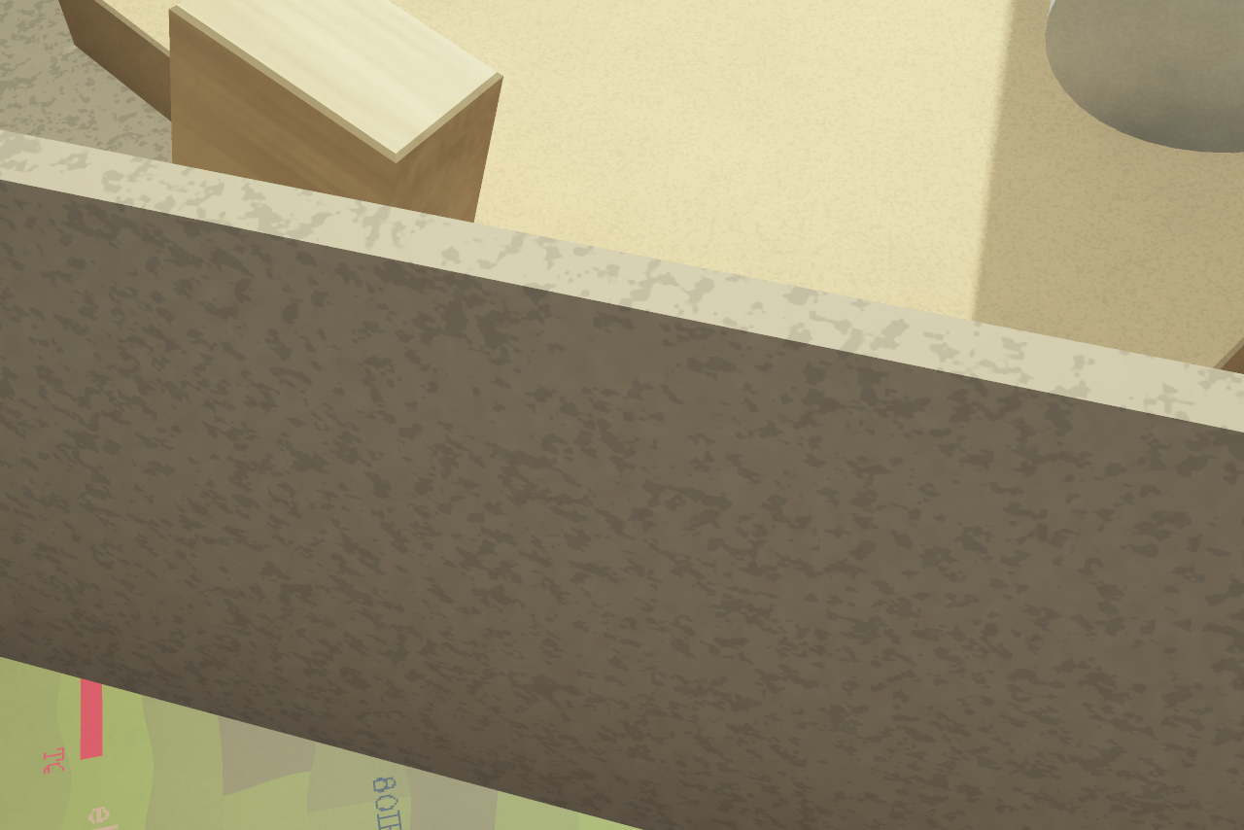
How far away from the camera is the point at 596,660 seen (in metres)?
0.209

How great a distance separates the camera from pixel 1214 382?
146 mm

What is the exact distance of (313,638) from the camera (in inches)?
9.00

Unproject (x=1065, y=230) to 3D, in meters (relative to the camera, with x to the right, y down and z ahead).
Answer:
(0.080, -0.033, 0.288)

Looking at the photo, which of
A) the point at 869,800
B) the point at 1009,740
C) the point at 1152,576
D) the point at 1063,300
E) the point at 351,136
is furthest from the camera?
the point at 1063,300

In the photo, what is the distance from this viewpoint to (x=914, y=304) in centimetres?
27.7

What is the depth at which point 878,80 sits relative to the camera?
314 mm

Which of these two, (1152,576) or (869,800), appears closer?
(1152,576)

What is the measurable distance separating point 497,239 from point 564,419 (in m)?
0.022

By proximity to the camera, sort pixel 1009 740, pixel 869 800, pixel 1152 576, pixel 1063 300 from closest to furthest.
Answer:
pixel 1152 576
pixel 1009 740
pixel 869 800
pixel 1063 300

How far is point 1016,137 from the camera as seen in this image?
0.303 meters

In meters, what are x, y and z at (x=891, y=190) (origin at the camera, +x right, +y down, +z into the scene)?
(0.050, -0.042, 0.295)

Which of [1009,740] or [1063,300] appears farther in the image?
[1063,300]

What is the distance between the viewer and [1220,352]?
26.9 cm

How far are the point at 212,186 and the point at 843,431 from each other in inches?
2.73

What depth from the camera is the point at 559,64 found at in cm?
32.0

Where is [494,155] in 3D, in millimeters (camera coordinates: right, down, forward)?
(-24, -49, 304)

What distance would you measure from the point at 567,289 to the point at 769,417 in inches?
0.95

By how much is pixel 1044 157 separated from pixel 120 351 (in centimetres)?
18.3

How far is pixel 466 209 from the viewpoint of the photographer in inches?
10.76

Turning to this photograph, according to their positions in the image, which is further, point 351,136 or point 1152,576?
point 351,136

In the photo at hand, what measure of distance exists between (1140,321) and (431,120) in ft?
0.411

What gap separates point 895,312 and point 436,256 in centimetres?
4.5
